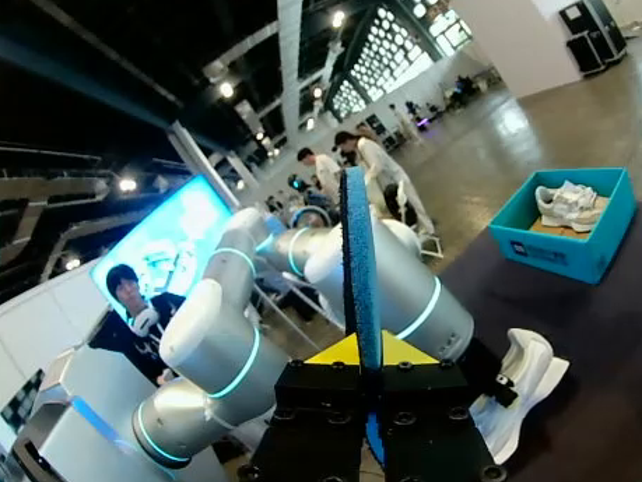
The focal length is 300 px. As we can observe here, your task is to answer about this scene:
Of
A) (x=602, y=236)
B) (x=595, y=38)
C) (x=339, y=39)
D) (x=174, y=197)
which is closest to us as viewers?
(x=602, y=236)

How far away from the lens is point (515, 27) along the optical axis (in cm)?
347.7

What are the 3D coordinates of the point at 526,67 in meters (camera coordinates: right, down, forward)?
(3.834, -3.387, 3.921)

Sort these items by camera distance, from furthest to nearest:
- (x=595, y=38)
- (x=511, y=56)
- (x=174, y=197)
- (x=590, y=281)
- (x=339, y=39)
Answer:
(x=339, y=39) > (x=511, y=56) > (x=595, y=38) > (x=174, y=197) > (x=590, y=281)

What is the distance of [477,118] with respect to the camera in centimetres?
549.0

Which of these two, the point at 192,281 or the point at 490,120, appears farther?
the point at 490,120

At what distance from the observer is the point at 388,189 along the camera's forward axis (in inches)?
104.34

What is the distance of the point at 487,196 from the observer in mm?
2918

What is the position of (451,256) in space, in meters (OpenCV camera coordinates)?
(1.219, 0.156, 2.588)

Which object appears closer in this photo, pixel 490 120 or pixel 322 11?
pixel 490 120

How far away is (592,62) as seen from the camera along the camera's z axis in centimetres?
277.0

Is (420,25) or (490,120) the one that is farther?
(420,25)

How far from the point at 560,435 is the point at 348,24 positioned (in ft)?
29.086

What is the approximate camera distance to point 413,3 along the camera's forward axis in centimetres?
537.6

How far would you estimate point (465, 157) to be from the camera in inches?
170.99

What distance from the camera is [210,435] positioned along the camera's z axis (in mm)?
334

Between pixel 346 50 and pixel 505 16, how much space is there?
456.8 cm

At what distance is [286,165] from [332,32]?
12.633ft

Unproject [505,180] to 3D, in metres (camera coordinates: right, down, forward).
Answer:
(2.087, -0.681, 2.835)

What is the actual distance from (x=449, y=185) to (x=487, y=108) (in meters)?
3.363

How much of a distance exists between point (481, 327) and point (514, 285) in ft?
0.517

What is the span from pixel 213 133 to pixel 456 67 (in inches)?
254.76

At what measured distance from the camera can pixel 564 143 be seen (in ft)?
7.859
